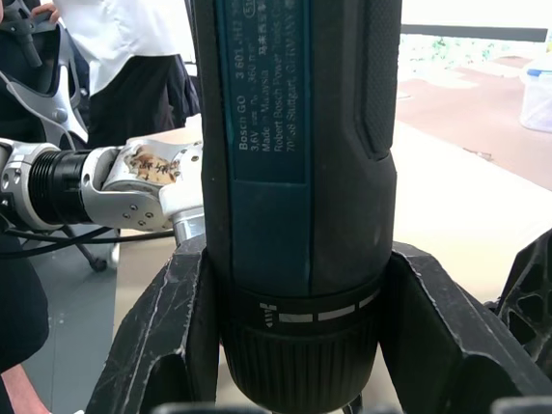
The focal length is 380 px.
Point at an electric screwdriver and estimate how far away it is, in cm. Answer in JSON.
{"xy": [297, 48], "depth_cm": 5.7}
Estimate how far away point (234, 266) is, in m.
0.07
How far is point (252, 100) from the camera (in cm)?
6.1
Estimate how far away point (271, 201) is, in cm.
6.4
